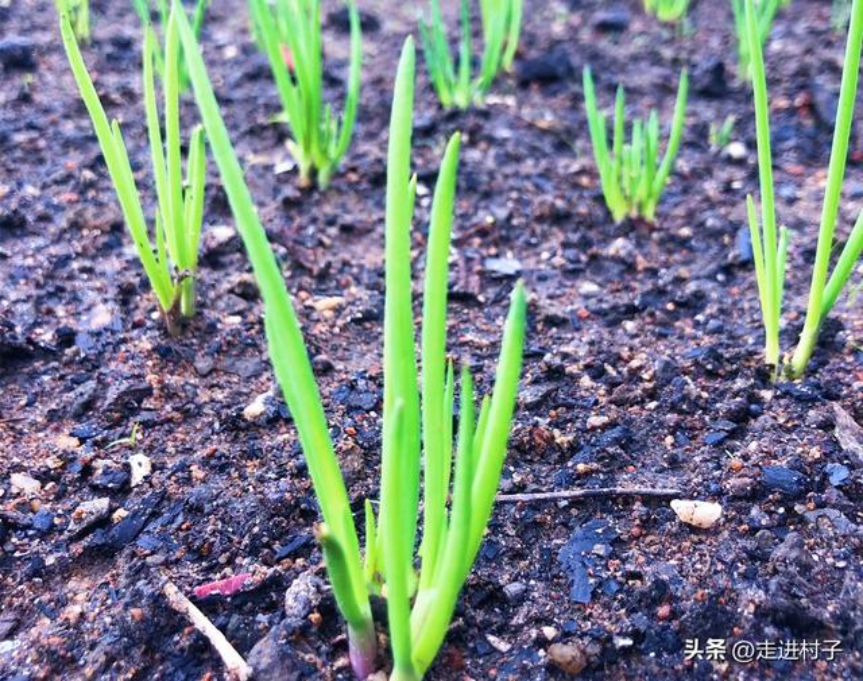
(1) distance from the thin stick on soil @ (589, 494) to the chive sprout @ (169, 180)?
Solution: Approximately 169 mm
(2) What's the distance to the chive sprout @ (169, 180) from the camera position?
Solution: Approximately 436 mm
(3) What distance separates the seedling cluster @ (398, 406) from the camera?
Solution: Approximately 298 mm
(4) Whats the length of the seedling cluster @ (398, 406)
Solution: Approximately 166 mm
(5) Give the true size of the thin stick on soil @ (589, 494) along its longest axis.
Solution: Approximately 55 mm
